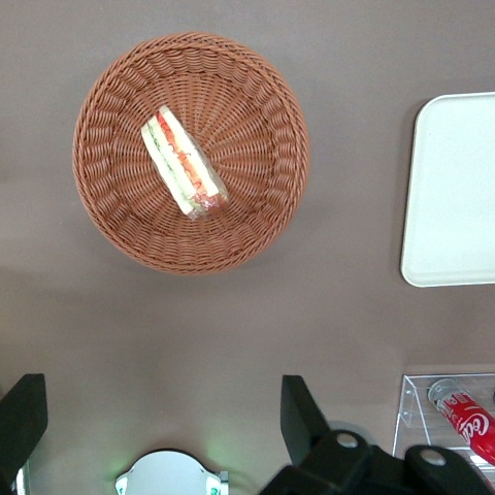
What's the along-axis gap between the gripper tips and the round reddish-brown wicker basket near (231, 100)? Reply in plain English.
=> The fingertips would draw level with the round reddish-brown wicker basket near (231, 100) after a forward move of 38.1 centimetres.
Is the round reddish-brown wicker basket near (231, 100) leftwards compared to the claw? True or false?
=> false
